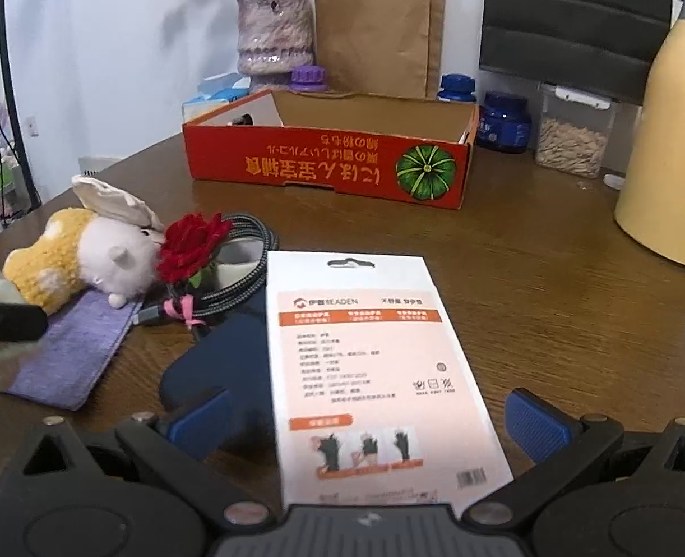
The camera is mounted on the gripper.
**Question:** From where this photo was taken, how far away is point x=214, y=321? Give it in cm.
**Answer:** About 25.5 centimeters from the camera.

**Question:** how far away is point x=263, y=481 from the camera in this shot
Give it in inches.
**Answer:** Its depth is about 6.9 inches.

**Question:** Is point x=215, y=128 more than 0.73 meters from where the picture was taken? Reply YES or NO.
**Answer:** NO

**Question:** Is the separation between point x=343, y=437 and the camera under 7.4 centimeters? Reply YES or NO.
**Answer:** NO

